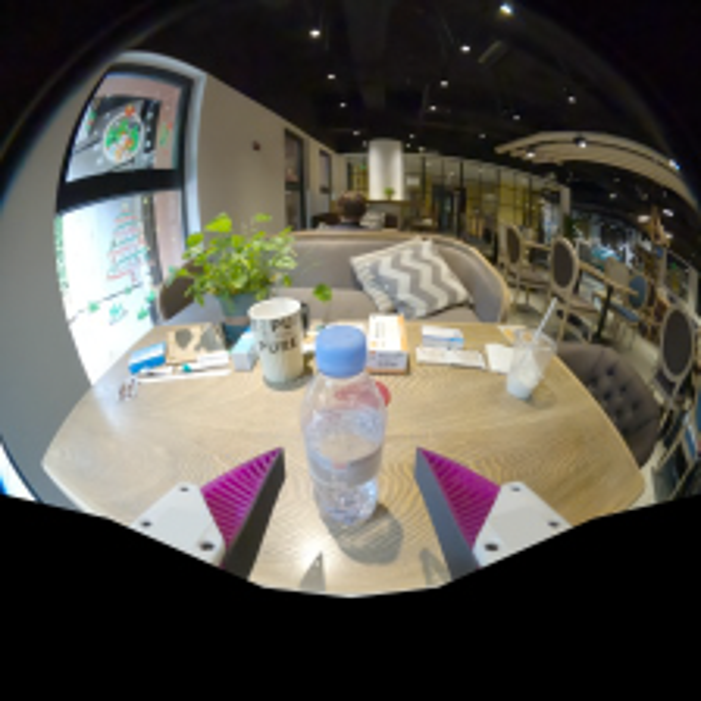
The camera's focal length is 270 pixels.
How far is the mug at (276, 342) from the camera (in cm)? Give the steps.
Real span ≈ 7.4 cm
Edge pixels: (259, 344), (303, 340)
Span in pixels = sqrt((303 - 259)^2 + (344 - 340)^2) = 44 px
Distance from the camera = focal length * real span / span in pixels = 270 * 7.4 / 44 = 45.4 cm
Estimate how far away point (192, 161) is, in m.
1.312
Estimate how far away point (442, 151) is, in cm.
426.5
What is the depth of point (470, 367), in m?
0.517
